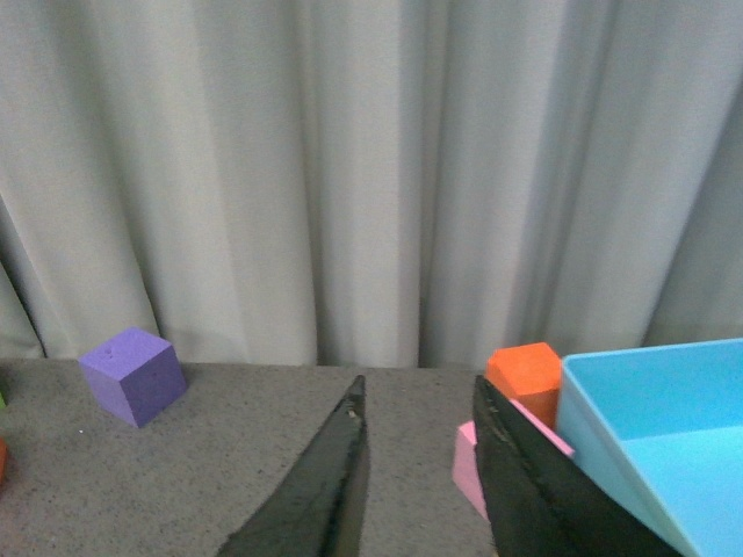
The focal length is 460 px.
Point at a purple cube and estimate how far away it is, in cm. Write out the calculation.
Position in the image: (132, 371)
Edges: (96, 399), (174, 354)
Span in pixels = sqrt((174 - 96)**2 + (399 - 354)**2) = 90 px
True span ~ 8.5 cm
Distance = focal length * true span / span in pixels = 460 * 8.5 / 90 = 43.4 cm
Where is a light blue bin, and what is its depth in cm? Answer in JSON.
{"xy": [658, 464], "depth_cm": 38.1}
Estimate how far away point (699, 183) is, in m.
0.39
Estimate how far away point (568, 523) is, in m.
0.06
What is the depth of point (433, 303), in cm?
51.3
